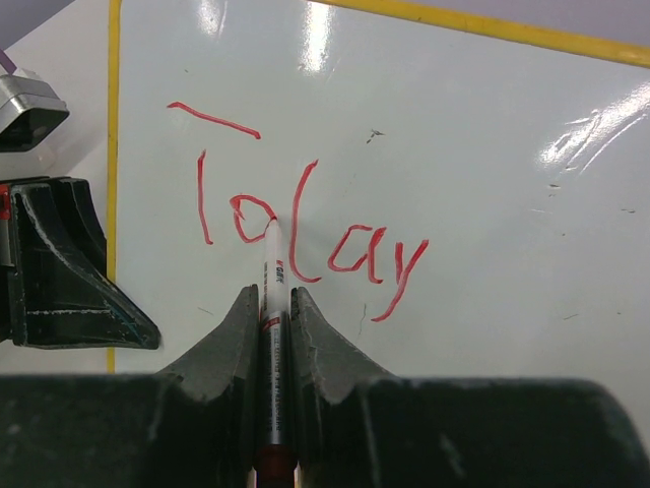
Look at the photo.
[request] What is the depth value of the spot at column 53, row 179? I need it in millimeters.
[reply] About 266 millimeters
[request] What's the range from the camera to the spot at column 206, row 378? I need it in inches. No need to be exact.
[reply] About 3 inches
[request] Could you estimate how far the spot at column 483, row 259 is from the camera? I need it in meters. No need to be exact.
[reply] About 0.19 meters
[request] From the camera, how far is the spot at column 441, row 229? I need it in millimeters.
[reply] About 194 millimeters
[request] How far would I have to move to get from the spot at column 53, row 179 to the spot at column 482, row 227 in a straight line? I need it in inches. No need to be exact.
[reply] About 10 inches
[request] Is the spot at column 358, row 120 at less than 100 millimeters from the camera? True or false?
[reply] False
